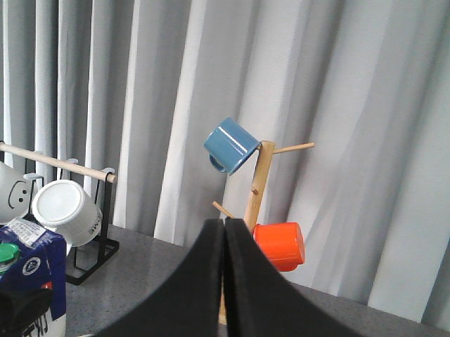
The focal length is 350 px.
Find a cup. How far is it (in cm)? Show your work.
Position in the image: (230, 145)
Edges: (211, 132), (245, 161)
Span in pixels = √((245 - 211)² + (161 - 132)²) = 45 px
Real span ≈ 7.1 cm
Depth = focal length × real span / span in pixels = 350 × 7.1 / 45 = 55.2 cm
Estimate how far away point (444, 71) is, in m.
0.55
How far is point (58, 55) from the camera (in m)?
0.70
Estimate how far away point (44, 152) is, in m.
0.77
